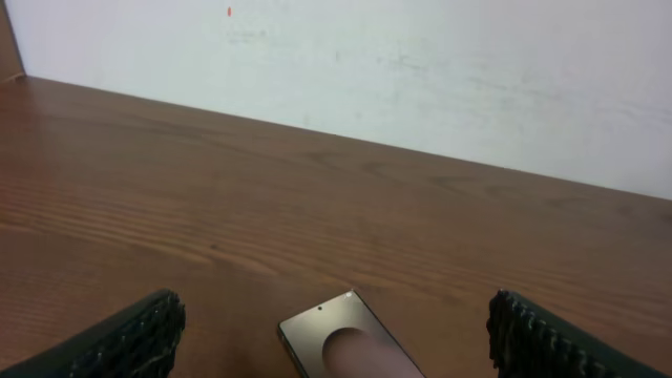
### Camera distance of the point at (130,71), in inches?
approximately 22.5 inches

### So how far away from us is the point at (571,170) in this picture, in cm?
approximately 63.9 centimeters

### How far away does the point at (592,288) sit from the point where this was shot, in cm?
approximately 38.6 centimeters

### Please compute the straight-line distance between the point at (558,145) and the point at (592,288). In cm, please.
approximately 31.7 centimeters

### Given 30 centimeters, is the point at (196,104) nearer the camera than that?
no

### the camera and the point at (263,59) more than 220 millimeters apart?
yes

